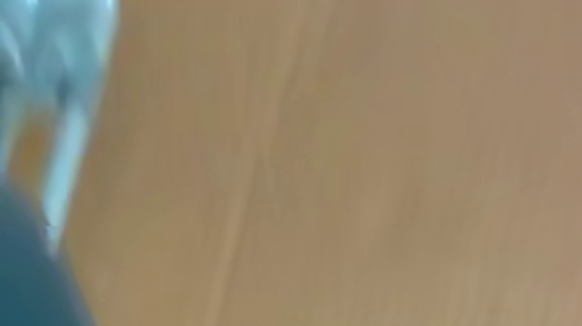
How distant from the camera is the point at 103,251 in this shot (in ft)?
1.265

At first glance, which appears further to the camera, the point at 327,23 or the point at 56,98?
the point at 327,23

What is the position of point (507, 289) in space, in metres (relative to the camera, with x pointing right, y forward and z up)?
(0.095, 0.348, -0.058)

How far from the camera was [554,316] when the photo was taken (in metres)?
0.344

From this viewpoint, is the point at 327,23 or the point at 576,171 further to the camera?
the point at 327,23

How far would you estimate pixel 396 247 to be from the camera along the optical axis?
1.176ft

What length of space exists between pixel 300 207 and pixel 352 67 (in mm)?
72

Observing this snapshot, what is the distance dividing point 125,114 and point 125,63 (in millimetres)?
28

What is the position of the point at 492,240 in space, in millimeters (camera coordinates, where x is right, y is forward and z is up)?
(89, 352, -36)

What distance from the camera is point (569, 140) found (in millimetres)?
352

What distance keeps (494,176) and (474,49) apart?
2.33 inches

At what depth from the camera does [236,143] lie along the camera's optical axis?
37.8 centimetres

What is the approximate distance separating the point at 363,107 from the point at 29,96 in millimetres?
161

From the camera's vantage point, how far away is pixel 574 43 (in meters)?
0.356

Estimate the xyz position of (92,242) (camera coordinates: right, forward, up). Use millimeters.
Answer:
(-110, 387, -44)

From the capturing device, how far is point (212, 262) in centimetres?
37.5

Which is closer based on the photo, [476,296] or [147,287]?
[476,296]

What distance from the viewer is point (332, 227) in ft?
1.199

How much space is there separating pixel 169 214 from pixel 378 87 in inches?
4.81

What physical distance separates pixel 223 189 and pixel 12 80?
4.73 inches

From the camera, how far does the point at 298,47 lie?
37.6 centimetres
